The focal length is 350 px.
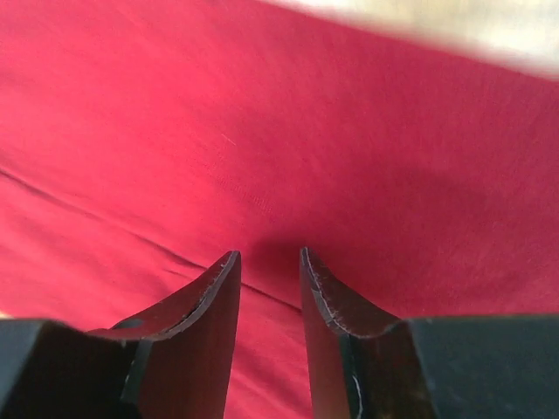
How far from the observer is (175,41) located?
0.448 ft

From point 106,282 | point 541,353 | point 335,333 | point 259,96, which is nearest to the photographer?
point 541,353

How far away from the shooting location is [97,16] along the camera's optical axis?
14.4cm

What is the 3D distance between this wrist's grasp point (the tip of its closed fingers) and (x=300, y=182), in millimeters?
35

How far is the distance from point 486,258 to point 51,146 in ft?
0.712

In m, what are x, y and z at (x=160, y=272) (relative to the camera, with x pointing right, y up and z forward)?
(-0.069, -0.035, 0.197)

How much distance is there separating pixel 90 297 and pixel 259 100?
0.185 metres

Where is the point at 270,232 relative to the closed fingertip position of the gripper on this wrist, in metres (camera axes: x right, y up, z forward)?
(0.000, 0.010, 0.011)

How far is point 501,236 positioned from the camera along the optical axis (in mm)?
126

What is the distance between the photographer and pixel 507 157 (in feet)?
0.376

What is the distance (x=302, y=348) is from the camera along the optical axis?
0.604ft

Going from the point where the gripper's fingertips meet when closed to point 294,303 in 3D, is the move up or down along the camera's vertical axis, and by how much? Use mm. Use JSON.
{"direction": "down", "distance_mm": 26}

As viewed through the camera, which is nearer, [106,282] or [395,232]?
[395,232]

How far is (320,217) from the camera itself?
0.148m

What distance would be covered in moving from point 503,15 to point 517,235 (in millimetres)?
73

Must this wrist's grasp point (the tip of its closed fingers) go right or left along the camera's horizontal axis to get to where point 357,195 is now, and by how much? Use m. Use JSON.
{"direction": "right", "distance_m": 0.036}

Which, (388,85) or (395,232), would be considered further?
(395,232)

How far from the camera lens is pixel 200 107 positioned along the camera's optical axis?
14.5 centimetres

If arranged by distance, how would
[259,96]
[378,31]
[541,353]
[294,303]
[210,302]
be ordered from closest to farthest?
[541,353] < [210,302] < [378,31] < [259,96] < [294,303]

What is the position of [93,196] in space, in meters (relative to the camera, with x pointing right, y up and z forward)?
(-0.104, 0.008, 0.190)

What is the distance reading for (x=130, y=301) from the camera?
21.8 cm

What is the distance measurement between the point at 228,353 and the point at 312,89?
96 mm

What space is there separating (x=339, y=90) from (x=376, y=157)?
0.092ft

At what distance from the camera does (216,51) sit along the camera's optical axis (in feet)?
0.436

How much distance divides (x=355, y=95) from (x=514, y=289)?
9.7 centimetres

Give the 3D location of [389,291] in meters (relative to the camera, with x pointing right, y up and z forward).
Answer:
(0.048, -0.035, 0.152)

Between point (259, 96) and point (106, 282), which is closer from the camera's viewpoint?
point (259, 96)
